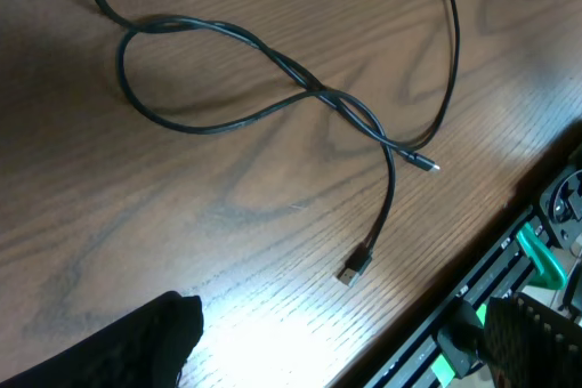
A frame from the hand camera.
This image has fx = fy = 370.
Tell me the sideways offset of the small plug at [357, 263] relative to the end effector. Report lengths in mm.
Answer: My estimate is 10 mm right.
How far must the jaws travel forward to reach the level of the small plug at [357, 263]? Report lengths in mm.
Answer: The small plug at [357, 263] is 176 mm ahead.
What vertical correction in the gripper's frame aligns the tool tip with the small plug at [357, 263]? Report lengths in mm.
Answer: Go 123 mm down.
